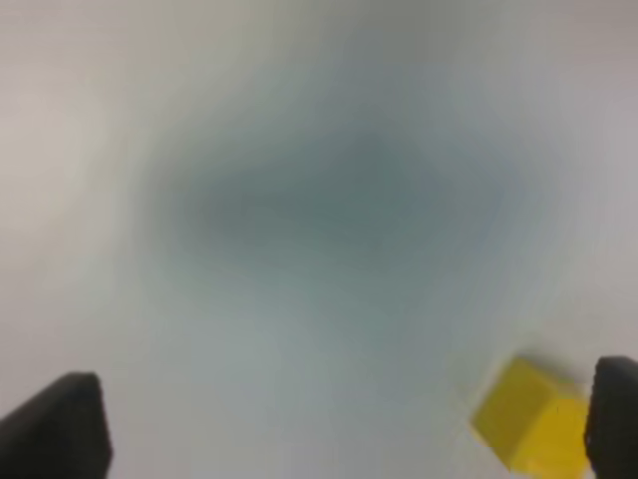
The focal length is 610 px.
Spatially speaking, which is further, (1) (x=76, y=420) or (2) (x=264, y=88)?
(2) (x=264, y=88)

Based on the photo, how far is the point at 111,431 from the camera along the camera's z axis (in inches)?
10.43

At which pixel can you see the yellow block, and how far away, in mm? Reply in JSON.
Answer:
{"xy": [527, 414], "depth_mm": 285}

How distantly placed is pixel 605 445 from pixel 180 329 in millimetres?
186

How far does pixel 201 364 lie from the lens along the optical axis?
267mm

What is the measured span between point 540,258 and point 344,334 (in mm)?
100

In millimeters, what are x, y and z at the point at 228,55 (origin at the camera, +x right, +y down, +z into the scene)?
(-36, -72, 237)

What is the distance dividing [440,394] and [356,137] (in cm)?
13.2

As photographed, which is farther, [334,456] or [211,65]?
[334,456]

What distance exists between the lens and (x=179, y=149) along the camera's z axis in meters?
0.24

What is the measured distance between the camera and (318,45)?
0.798 feet

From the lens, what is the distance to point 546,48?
26.3cm

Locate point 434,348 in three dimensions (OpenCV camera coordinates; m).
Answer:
(0.054, 0.052, 0.289)

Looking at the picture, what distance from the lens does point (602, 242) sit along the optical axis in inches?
11.60

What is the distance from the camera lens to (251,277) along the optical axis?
26.2 centimetres

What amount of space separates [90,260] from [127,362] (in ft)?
0.15

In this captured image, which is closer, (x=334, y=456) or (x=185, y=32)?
(x=185, y=32)

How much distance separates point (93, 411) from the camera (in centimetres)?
11.3
